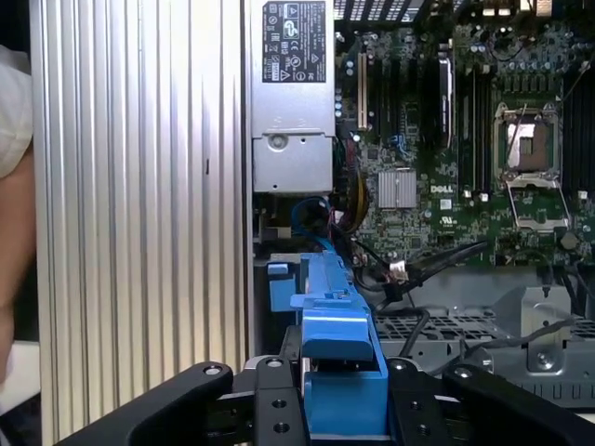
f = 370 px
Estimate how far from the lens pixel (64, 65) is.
approx. 0.455 m
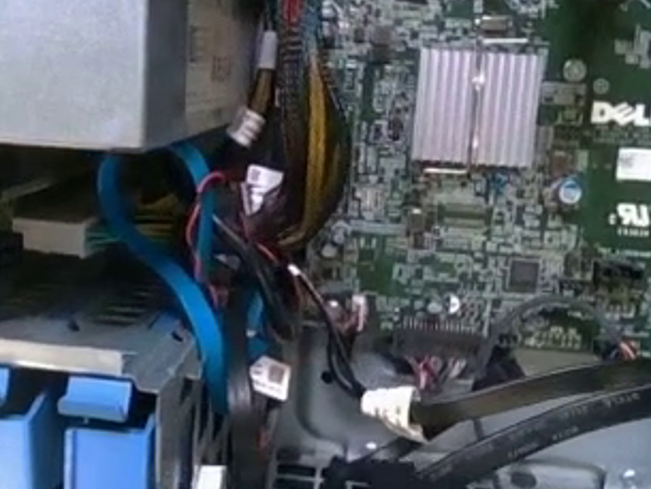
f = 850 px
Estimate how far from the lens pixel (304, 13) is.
approx. 0.243 m
